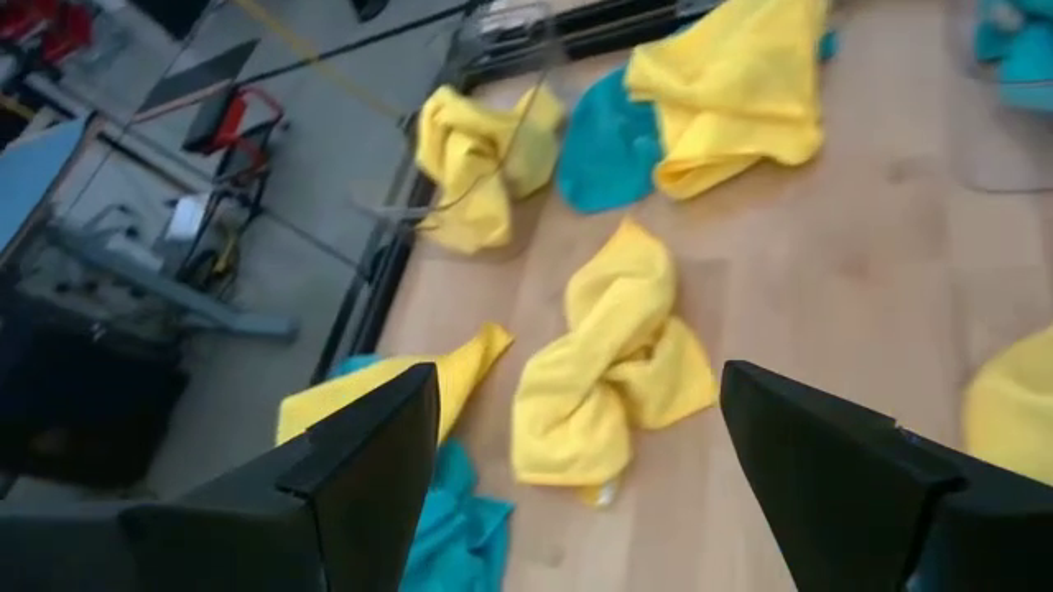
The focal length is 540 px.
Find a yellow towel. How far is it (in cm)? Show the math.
Location: (619, 375)
Opposite edges: (517, 473), (672, 307)
Span in the image = √((672 − 517)² + (473 − 307)²) = 227 px
Real span ≈ 16.8 cm
Depth = focal length × real span ÷ span in the image = 540 × 16.8 ÷ 227 = 40.0 cm
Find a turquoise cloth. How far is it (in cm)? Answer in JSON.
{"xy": [458, 551], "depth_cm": 37.5}
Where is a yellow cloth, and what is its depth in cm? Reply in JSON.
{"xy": [726, 76], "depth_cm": 43.2}
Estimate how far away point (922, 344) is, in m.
0.332
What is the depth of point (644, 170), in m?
0.489
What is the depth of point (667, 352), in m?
0.386
